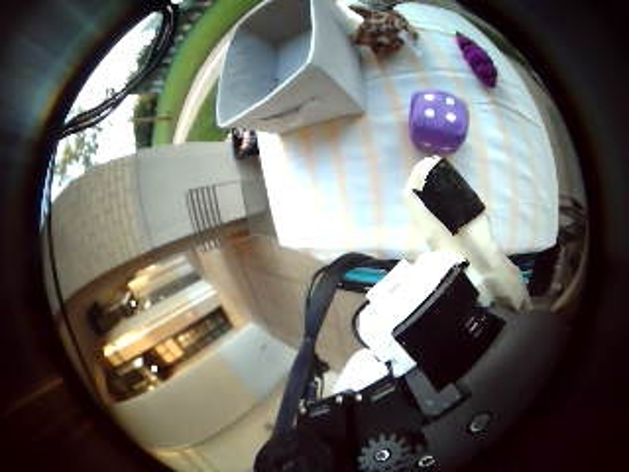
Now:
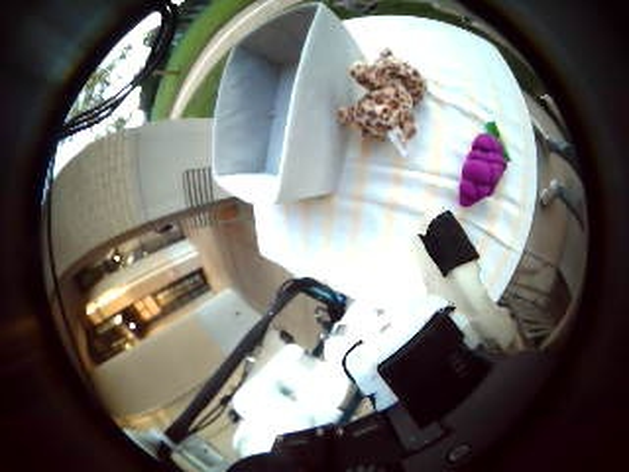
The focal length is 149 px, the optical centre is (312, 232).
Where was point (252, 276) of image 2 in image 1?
[273, 303]
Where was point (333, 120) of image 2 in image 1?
[345, 38]
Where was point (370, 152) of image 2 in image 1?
[386, 65]
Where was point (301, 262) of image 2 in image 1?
[341, 227]
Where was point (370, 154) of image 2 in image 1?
[386, 67]
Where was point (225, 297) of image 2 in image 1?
[248, 333]
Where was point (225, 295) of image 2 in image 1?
[247, 331]
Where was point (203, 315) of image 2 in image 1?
[227, 353]
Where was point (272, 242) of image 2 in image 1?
[294, 219]
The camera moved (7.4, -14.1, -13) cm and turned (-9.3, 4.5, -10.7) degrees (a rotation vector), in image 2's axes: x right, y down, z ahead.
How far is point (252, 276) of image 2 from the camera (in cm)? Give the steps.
In image 1: (273, 303)
Lens distortion: small
Corrected for the turn = (273, 303) rotated by (9.3, -4.5, 10.7) degrees = (253, 268)
Parallax in y = 268 − 276 = -8 px, too small to triangulate
Estimated depth ≈ 255.5 cm
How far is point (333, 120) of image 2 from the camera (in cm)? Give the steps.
In image 1: (345, 38)
Lens distortion: too large to triangulate
Estimated depth ≈ 19.7 cm
